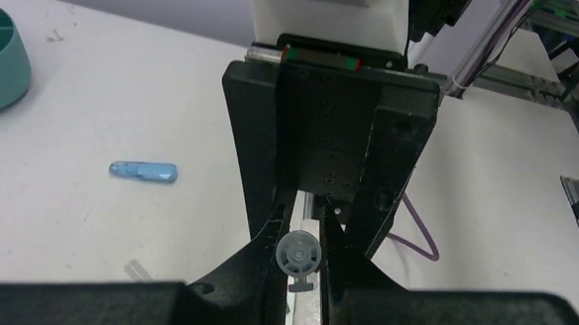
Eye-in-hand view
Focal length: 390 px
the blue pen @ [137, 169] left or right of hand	left
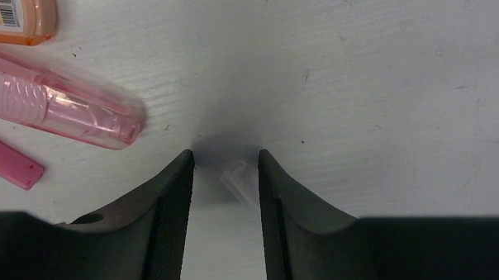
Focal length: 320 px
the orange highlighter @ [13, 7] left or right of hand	left
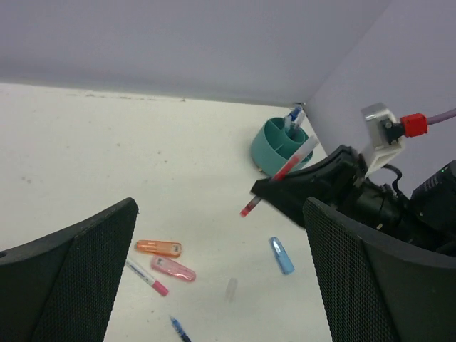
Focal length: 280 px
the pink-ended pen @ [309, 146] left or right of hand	right
